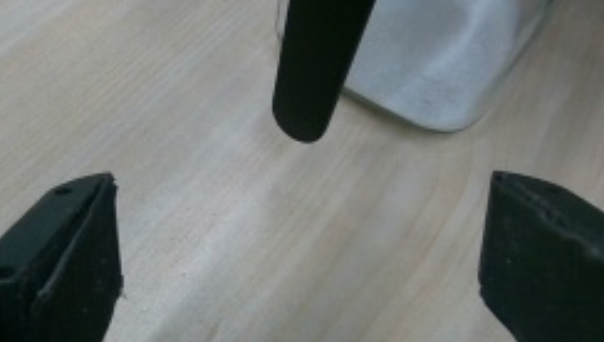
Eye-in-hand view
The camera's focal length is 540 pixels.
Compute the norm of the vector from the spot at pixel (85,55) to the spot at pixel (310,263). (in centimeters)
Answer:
Best guess: 10 centimeters.
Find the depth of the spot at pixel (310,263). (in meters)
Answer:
0.14 meters or so.
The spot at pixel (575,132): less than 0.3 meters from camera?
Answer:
yes
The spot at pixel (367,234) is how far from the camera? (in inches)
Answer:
Looks like 6 inches.
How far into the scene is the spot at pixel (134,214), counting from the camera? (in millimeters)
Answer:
I'd estimate 140 millimeters.
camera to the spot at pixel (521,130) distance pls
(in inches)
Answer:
7 inches.
